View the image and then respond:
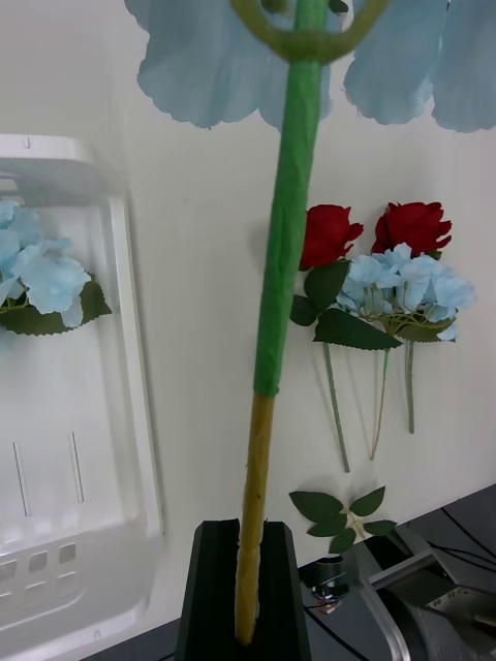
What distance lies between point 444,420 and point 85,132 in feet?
1.924

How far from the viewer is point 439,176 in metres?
0.538

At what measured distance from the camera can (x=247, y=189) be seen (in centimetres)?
43.9

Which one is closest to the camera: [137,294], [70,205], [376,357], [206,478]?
[70,205]

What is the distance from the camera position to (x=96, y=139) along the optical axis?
378 millimetres

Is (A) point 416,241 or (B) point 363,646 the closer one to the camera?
(A) point 416,241

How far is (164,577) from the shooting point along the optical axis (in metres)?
0.454

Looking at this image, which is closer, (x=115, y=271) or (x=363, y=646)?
(x=115, y=271)

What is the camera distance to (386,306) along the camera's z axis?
1.470 feet

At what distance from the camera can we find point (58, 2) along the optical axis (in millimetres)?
353

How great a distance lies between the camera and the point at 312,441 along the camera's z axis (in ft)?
1.664

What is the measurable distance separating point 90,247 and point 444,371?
1.630 ft

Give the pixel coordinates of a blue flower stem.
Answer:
(282, 270)

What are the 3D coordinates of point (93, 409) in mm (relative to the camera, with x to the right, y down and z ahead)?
(-148, 77, 394)

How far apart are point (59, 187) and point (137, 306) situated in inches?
5.27

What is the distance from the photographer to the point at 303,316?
47.1 centimetres

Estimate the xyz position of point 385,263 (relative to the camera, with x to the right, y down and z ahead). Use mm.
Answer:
(155, -74, 447)

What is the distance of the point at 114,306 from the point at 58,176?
0.133 meters
